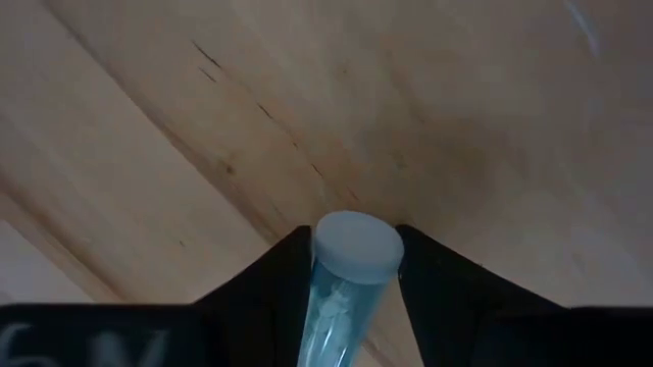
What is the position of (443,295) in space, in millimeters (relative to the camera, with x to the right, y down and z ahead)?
(26, 24, 73)

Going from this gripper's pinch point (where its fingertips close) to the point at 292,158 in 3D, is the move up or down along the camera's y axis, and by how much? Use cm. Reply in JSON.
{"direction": "up", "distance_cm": 2.8}

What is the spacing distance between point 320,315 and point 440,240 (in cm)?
4.4

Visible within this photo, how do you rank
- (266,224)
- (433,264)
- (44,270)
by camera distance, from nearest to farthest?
(433,264)
(266,224)
(44,270)

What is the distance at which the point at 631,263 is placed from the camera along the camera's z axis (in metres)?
0.10

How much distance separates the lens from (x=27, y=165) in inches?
4.84

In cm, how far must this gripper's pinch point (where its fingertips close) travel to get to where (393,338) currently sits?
4.3

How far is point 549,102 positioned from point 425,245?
4.8cm

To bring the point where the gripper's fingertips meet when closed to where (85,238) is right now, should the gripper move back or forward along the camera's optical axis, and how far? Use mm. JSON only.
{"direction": "forward", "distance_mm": 22}

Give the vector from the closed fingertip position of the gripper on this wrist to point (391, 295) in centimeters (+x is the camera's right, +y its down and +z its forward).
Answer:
(1.2, 1.9, 0.6)

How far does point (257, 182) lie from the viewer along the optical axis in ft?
0.35

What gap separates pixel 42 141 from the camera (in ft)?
0.39

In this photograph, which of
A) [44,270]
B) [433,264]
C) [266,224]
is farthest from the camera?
[44,270]

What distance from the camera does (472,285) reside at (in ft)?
0.22

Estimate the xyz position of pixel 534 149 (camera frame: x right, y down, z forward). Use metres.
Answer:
(0.056, -0.010, 0.089)

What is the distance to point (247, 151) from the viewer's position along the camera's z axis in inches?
4.11

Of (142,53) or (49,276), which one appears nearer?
(142,53)

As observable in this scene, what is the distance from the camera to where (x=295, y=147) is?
101 millimetres

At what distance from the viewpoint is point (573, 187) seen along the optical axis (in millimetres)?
91

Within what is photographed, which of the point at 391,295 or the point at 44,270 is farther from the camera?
the point at 44,270

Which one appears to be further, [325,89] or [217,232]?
[217,232]

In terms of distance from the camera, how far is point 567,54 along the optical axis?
79 mm

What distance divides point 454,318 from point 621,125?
0.217 feet

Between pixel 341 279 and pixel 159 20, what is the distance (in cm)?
9.0

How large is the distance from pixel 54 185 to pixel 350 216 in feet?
0.37

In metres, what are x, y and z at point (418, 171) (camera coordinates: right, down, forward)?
(0.027, -0.004, 0.097)
